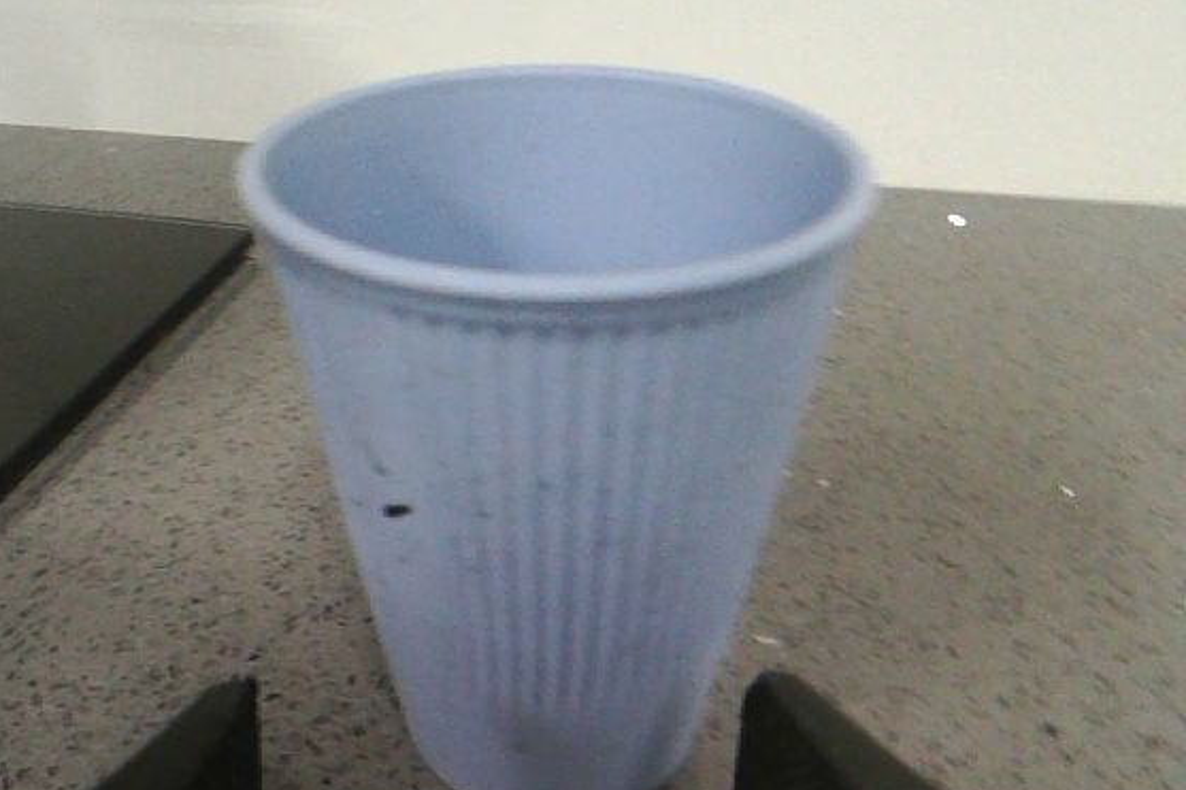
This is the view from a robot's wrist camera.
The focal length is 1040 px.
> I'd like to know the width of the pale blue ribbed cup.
roughly 7 centimeters
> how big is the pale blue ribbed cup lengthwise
roughly 11 centimeters
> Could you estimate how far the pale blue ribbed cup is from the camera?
roughly 18 centimeters
